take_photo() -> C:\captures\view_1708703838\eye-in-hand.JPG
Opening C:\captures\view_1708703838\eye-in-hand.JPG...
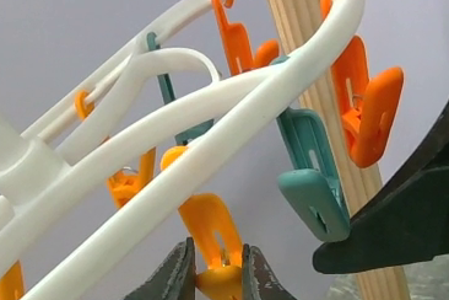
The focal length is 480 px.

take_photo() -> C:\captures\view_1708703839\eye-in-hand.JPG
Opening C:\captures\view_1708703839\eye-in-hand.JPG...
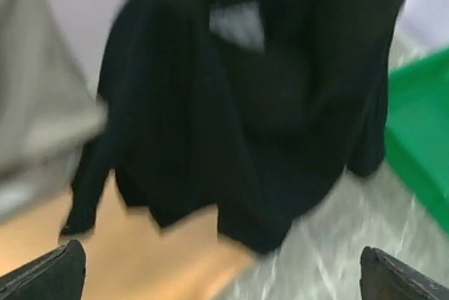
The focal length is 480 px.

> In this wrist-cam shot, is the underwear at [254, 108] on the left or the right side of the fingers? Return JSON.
{"value": "right"}
